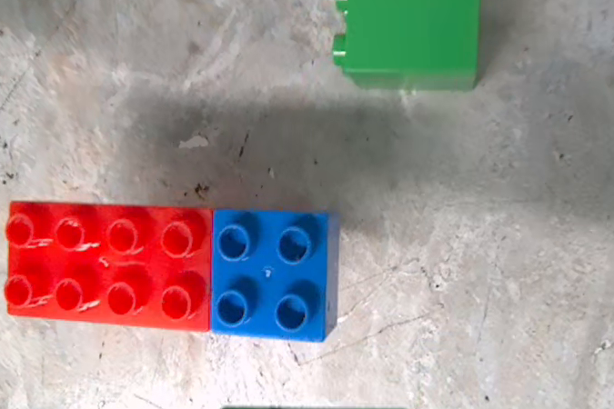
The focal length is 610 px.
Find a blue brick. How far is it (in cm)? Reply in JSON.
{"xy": [274, 252], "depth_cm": 16.2}
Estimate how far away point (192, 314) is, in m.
0.17
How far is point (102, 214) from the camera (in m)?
0.17
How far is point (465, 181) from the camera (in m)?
0.21
